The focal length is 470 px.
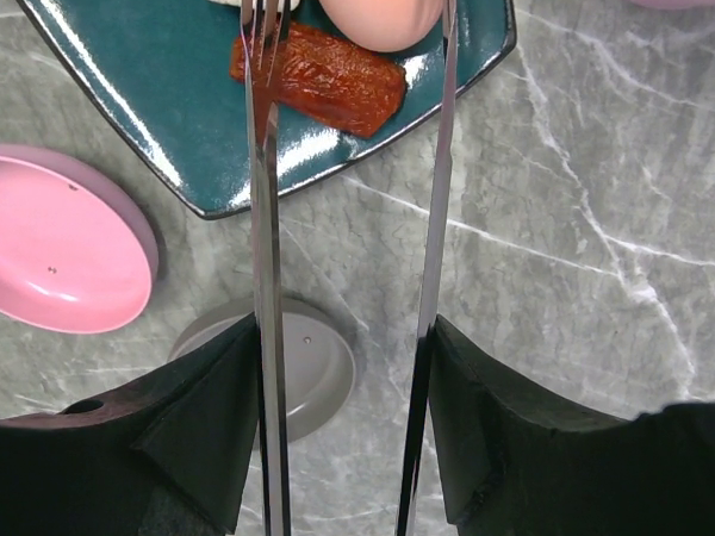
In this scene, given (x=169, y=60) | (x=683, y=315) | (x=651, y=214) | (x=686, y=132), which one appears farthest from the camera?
(x=683, y=315)

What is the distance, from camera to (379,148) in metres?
0.220

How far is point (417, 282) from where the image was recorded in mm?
278

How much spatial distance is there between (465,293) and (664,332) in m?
0.133

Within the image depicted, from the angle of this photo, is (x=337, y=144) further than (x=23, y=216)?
No

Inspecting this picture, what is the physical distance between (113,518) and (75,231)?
0.231m

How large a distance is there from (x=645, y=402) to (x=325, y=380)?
0.221 meters

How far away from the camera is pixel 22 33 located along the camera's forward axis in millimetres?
217

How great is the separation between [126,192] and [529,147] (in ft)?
0.704

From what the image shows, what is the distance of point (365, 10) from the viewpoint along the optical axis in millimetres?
170

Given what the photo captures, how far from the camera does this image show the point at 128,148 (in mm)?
242

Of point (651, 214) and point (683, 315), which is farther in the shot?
point (683, 315)

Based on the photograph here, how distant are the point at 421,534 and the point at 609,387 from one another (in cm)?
20.0

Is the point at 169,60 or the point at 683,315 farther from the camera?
the point at 683,315

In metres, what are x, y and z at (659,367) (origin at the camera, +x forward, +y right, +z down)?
(0.307, 0.200, 0.066)

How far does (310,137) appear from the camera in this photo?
0.721 ft

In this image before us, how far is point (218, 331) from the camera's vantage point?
0.254 metres

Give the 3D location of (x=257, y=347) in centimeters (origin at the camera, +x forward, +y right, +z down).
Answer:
(13.1, -2.8, 2.2)

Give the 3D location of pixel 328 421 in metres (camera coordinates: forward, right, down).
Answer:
(0.303, -0.019, 0.098)

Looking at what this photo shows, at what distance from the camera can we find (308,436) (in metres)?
0.339

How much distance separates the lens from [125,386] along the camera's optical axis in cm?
8.9

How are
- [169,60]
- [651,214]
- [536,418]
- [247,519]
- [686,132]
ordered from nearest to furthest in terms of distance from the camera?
[536,418], [169,60], [686,132], [651,214], [247,519]

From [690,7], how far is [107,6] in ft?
0.846
